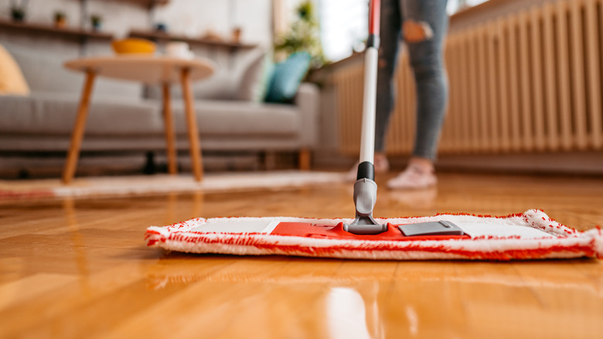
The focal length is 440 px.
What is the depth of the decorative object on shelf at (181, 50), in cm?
171.6
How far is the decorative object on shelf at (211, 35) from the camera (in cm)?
368.6
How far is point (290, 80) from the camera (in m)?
2.715
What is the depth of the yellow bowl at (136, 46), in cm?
169.6
